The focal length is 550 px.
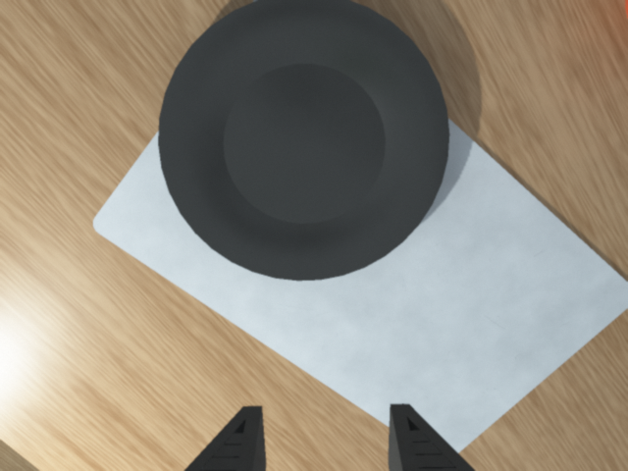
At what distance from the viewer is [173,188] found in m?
0.405

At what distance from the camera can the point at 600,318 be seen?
48.0cm

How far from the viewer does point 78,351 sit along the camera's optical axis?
0.475 meters

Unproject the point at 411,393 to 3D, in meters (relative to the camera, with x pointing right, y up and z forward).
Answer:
(0.090, -0.146, 0.503)

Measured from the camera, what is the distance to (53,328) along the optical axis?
18.30 inches

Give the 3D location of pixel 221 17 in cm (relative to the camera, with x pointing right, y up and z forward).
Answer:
(-6.4, 15.1, 37.7)

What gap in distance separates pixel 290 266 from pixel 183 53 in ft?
0.580

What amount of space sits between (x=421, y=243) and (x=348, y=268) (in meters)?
0.064

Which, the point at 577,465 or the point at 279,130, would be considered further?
the point at 577,465

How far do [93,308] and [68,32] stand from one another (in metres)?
0.218

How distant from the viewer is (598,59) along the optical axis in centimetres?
39.8

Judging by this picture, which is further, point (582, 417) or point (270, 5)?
point (582, 417)

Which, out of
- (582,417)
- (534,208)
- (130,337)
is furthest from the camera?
(582,417)

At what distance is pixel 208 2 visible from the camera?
0.373m

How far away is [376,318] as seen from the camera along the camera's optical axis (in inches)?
18.55

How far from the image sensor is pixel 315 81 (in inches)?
15.34

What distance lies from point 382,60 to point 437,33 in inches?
1.80
